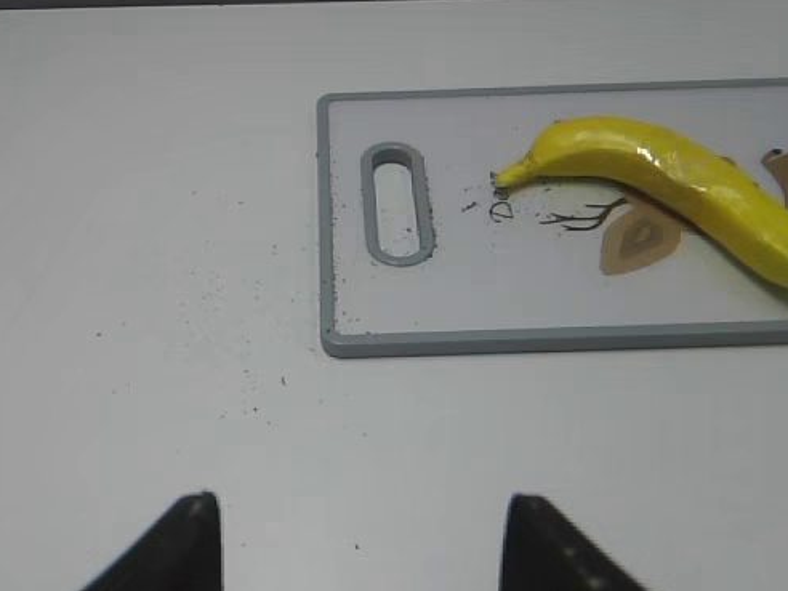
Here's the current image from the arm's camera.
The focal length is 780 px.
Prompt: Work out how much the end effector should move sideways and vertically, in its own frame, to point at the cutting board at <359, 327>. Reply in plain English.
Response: In the gripper's frame, pointing the fingers straight at the cutting board at <359, 327> calls for a shift of 3 mm right and 66 mm down.

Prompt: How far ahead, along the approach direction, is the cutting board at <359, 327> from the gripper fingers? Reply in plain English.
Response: Measured along the approach axis, the fingertips are short of the cutting board at <359, 327> by 297 mm.

